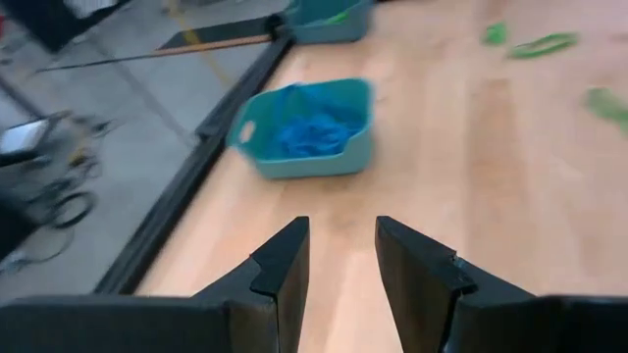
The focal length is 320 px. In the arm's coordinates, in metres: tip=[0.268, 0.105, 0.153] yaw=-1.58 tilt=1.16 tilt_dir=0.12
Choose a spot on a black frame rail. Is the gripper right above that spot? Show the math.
Black frame rail: at (197, 158)
Going straight down, the gripper lands: below the picture
Error right in the picture ≈ -0.214 m
Error up in the picture ≈ 0.256 m
Picture right, in the arm's axes = (cos(yaw), sin(yaw)) = (cos(-1.58), sin(-1.58)) = (-0.009, -1.000)
Picture up, in the arm's axes = (-sin(yaw), cos(yaw)) = (1.000, -0.009)
Move = error right × picture right + error up × picture up = -0.214 × (-0.009, -1.000) + 0.256 × (1.000, -0.009) = (0.258, 0.212) m
New position = tip + move = (0.268, 0.105) + (0.258, 0.212) = (0.526, 0.317) m
Distance to move = √(0.258² + 0.212²) = 0.334 m
Lined up (within 0.02 m)? 0.334 ≥ 0.02, so no
